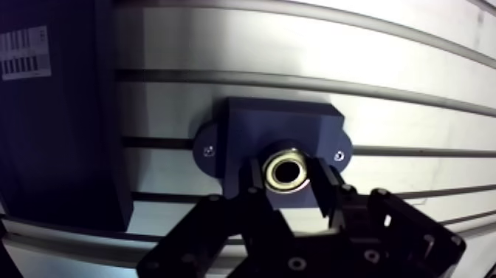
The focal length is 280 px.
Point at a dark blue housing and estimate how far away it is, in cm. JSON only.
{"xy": [279, 124], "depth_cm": 17.2}
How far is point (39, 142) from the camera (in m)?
0.18
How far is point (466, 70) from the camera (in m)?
0.19
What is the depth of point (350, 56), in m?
0.18
